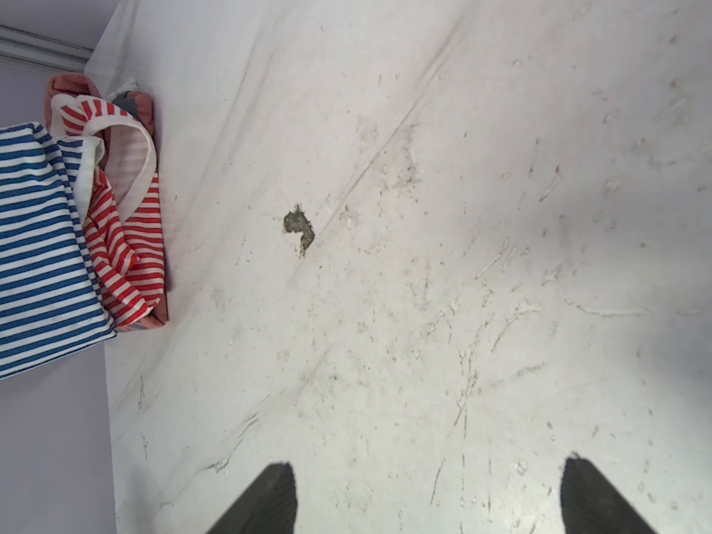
Depth to pixel (21, 102), please. (in centimeters) Round it. Format: JSON
Answer: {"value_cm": 64}
Which is the more faraway one, pixel (414, 77) or pixel (106, 161)? Format: JSON
Answer: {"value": "pixel (106, 161)"}
Estimate how far from the lens pixel (34, 346) is. (in centimeters) Round it. Format: JSON
Answer: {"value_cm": 37}
pixel (63, 381) or pixel (163, 111) nearer to camera
Format: JSON
Answer: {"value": "pixel (163, 111)"}
How far back from the lens is pixel (543, 248)? (in centimeters) Round it. Format: JSON
Answer: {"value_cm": 13}
